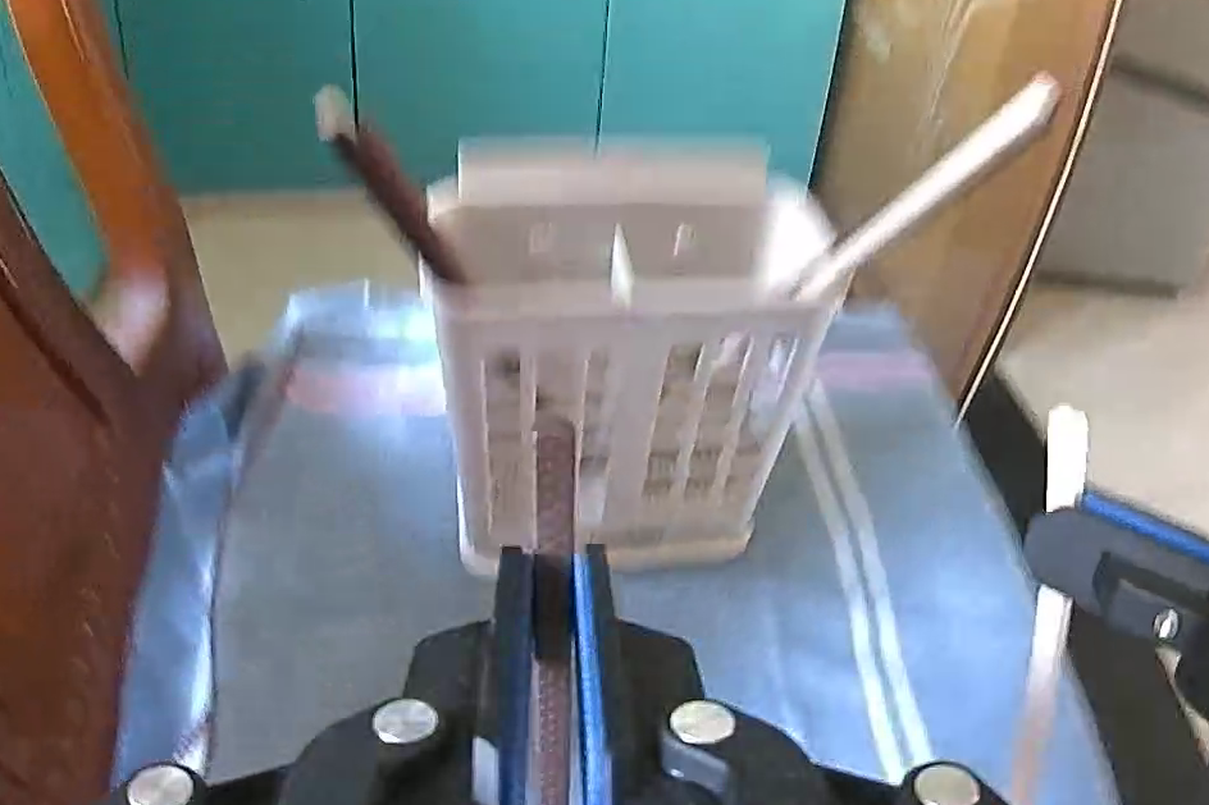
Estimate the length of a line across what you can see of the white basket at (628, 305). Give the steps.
Physical span ≈ 19.5 cm
Opposite edges: (629, 147), (646, 564)
Span in the image = sqrt((646 - 629)^2 + (564 - 147)^2) = 417 px
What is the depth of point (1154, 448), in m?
1.133
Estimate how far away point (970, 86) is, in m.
0.925
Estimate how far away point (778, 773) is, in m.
0.069
